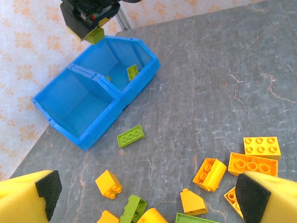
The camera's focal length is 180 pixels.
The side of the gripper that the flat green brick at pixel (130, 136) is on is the left.
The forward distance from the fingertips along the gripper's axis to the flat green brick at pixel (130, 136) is 0.290 metres.
